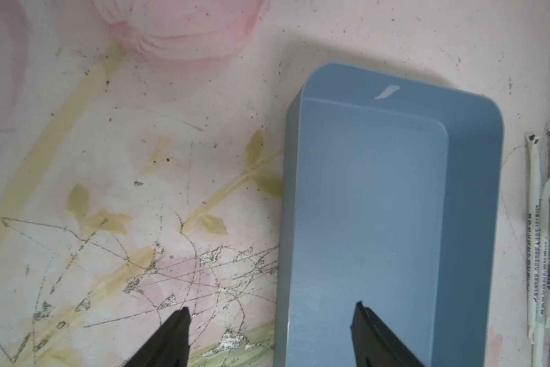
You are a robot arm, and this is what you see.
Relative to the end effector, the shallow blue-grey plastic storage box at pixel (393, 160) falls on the right.
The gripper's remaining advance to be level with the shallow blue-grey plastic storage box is 5.2 inches.
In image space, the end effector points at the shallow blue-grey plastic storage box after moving up.
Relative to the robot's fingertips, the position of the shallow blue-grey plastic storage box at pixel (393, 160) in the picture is higher.
